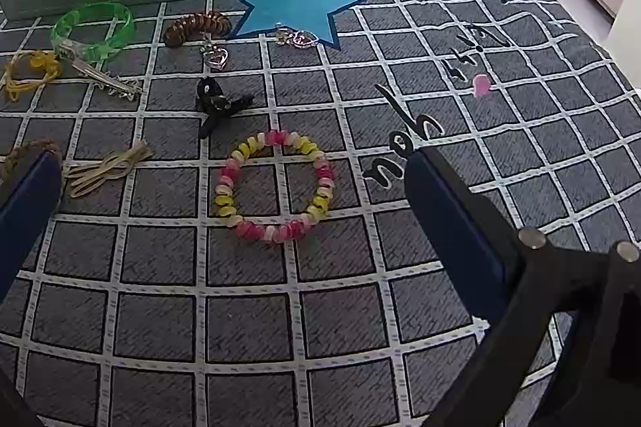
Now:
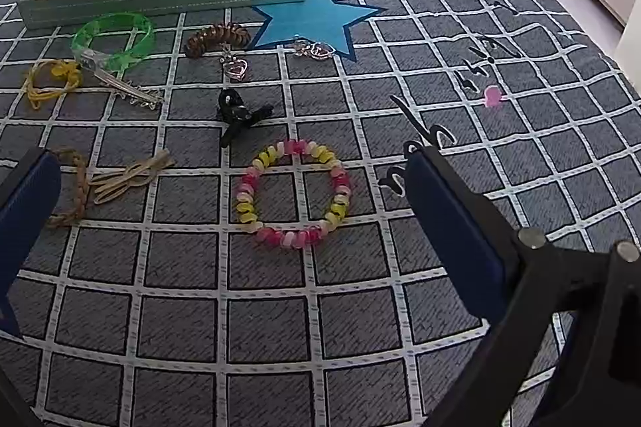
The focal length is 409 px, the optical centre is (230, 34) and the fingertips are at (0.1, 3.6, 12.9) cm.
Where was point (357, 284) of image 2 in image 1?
[341, 280]
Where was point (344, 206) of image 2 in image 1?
[327, 199]
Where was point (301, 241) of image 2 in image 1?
[282, 235]
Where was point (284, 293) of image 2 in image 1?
[265, 290]
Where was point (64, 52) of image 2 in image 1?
[43, 43]
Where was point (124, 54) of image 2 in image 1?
[103, 44]
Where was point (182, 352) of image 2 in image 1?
[159, 351]
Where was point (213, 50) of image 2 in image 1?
[194, 39]
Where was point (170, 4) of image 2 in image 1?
out of view
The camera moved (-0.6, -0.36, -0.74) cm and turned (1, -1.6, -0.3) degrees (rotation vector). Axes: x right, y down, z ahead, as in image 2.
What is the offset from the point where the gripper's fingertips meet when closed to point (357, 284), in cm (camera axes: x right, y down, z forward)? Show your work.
Match in image 1: (341, 280)
Lens distortion: too large to triangulate
Depth by eye ≈ 16.5 cm
Right of the camera ≈ 6.2 cm
Down from the camera ≈ 12.2 cm
Offset = (right, down, depth) − fingertips = (6.2, 12.2, 16.5) − (0.1, 3.6, 12.9) = (6.1, 8.6, 3.6) cm
Would closing now pinch that exact spot? no
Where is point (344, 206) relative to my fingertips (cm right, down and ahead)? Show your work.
Match in image 1: (327, 199)
Lens distortion: too large to triangulate
Depth by eye ≈ 19.9 cm
Right of the camera ≈ 6.1 cm
Down from the camera ≈ 9.2 cm
Offset = (right, down, depth) − fingertips = (6.1, 9.2, 19.9) − (0.1, 3.6, 12.9) = (6.0, 5.6, 7.0) cm
Would closing now pinch that exact spot? no
